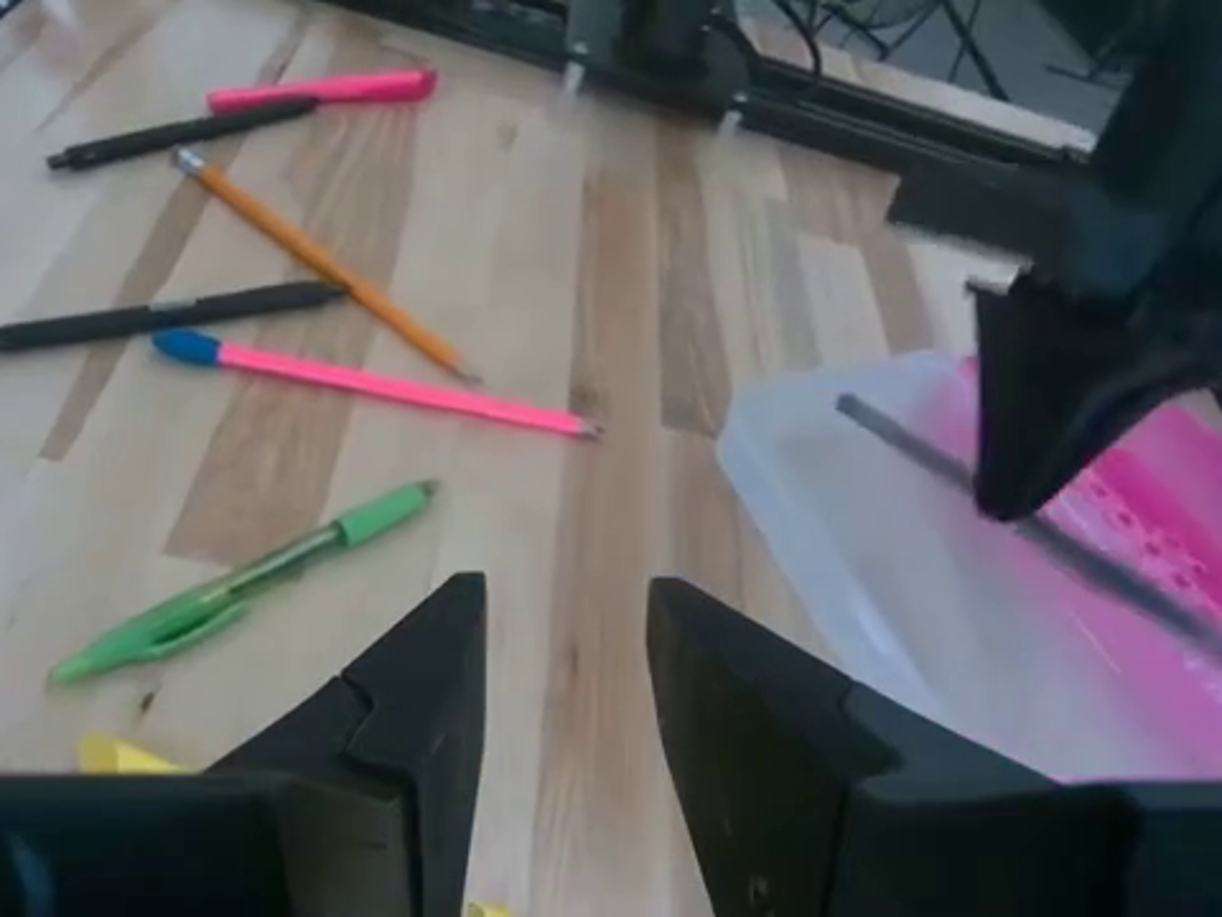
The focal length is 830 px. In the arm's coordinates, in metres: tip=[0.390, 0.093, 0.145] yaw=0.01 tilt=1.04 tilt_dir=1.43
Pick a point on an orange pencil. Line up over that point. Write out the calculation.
Orange pencil: at (319, 261)
Spot straight below the gripper: (382, 873)
Offset right in the picture ≈ -0.052 m
Offset up in the picture ≈ 0.247 m
Picture right, in the arm's axes = (cos(yaw), sin(yaw)) = (cos(0.01), sin(0.01)) = (1.000, 0.010)
Picture up, in the arm's axes = (-sin(yaw), cos(yaw)) = (-0.010, 1.000)
Move = offset right · picture right + offset up · picture up = -0.052 · (1.000, 0.010) + 0.247 · (-0.010, 1.000) = (-0.054, 0.246) m
Goal = tip + move = (0.390, 0.093) + (-0.054, 0.246) = (0.336, 0.339) m
Length of the move = √((-0.054)² + 0.246²) = 0.252 m
Lined up already (within 0.02 m)? 0.252 ≥ 0.02, so no
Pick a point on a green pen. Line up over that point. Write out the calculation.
Green pen: at (248, 587)
Spot straight below the gripper: (382, 873)
Offset right in the picture ≈ -0.052 m
Offset up in the picture ≈ 0.082 m
Picture right, in the arm's axes = (cos(yaw), sin(yaw)) = (cos(0.01), sin(0.01)) = (1.000, 0.010)
Picture up, in the arm's axes = (-sin(yaw), cos(yaw)) = (-0.010, 1.000)
Move = offset right · picture right + offset up · picture up = -0.052 · (1.000, 0.010) + 0.082 · (-0.010, 1.000) = (-0.053, 0.081) m
Goal = tip + move = (0.390, 0.093) + (-0.053, 0.081) = (0.337, 0.174) m
Length of the move = √((-0.053)² + 0.081²) = 0.097 m
Lined up already (within 0.02 m)? 0.097 ≥ 0.02, so no
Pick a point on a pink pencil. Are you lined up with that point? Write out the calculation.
Pink pencil: at (362, 378)
Spot straight below the gripper: (382, 873)
Offset right in the picture ≈ -0.025 m
Offset up in the picture ≈ 0.181 m
Picture right, in the arm's axes = (cos(yaw), sin(yaw)) = (cos(0.01), sin(0.01)) = (1.000, 0.010)
Picture up, in the arm's axes = (-sin(yaw), cos(yaw)) = (-0.010, 1.000)
Move = offset right · picture right + offset up · picture up = -0.025 · (1.000, 0.010) + 0.181 · (-0.010, 1.000) = (-0.027, 0.181) m
Goal = tip + move = (0.390, 0.093) + (-0.027, 0.181) = (0.363, 0.274) m
Length of the move = √((-0.027)² + 0.181²) = 0.183 m
Lined up (within 0.02 m)? 0.183 ≥ 0.02, so no
